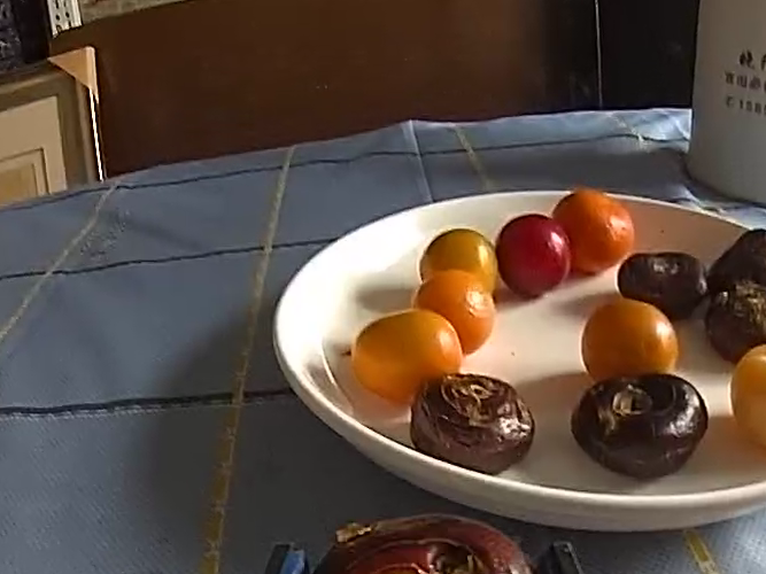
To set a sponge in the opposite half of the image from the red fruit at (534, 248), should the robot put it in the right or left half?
Left.
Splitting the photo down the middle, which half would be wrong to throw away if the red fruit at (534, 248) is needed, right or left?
Right.
